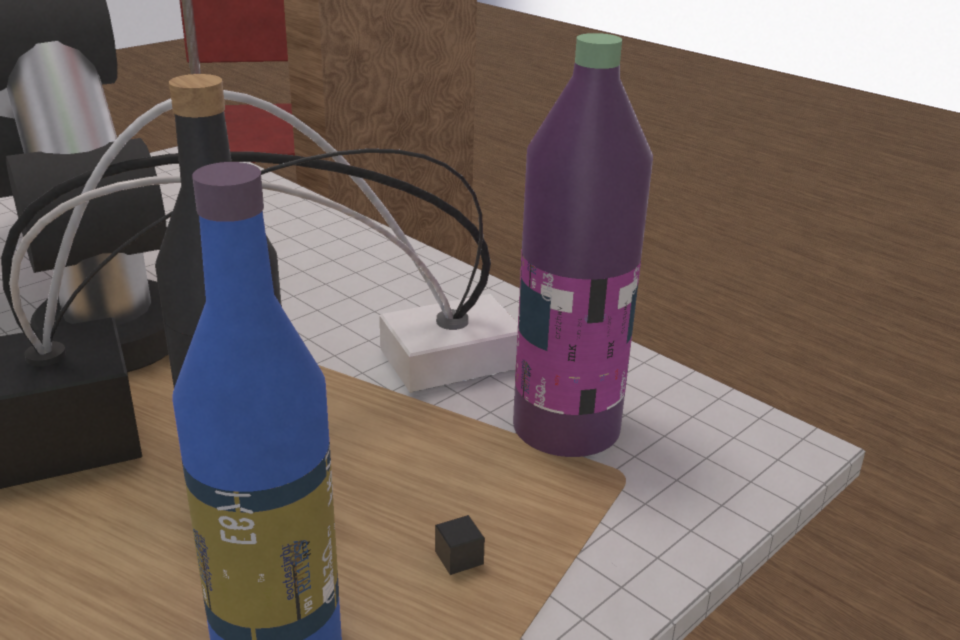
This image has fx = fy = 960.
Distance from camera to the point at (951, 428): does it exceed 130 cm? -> Yes.
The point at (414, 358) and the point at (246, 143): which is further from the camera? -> The point at (246, 143).
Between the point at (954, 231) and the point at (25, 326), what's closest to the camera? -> The point at (25, 326).
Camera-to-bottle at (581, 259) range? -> 66.8 cm.
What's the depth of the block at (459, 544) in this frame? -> 62.6 cm.
